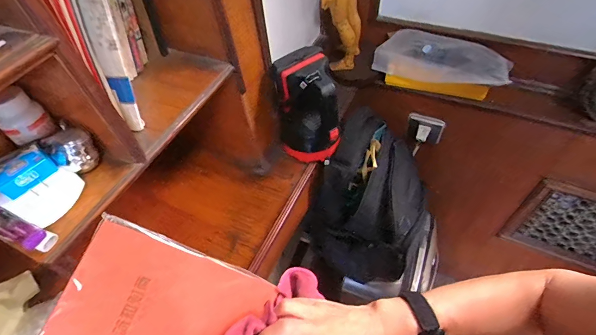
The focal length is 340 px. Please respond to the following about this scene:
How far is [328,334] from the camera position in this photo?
0.35 meters

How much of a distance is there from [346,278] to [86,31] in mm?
908

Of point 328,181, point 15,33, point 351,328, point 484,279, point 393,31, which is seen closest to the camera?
point 15,33

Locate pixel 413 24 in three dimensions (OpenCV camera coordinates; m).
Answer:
(0.299, -0.369, 0.877)

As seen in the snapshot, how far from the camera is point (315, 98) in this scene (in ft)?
2.04

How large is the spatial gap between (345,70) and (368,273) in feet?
1.93

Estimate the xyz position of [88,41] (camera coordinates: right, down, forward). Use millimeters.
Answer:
(-240, -145, 388)

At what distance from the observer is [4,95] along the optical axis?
386 millimetres

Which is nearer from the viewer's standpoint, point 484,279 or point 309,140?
point 484,279

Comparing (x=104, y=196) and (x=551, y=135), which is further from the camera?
(x=551, y=135)

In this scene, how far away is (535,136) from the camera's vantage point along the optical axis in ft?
2.65

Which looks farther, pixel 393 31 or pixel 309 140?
pixel 393 31

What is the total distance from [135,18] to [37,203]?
308 millimetres

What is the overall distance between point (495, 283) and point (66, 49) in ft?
1.72

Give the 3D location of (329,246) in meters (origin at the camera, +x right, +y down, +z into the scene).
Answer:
(0.092, 0.228, 0.985)

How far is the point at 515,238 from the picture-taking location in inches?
44.52

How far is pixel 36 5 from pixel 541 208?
3.925 ft

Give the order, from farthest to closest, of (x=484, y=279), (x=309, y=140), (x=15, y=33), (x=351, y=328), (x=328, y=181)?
1. (x=328, y=181)
2. (x=309, y=140)
3. (x=484, y=279)
4. (x=351, y=328)
5. (x=15, y=33)

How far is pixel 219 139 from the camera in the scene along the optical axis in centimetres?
75.9

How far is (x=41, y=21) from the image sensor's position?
284 mm

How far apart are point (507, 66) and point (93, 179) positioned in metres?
0.84

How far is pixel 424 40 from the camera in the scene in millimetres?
839

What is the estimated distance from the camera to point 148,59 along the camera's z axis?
571mm
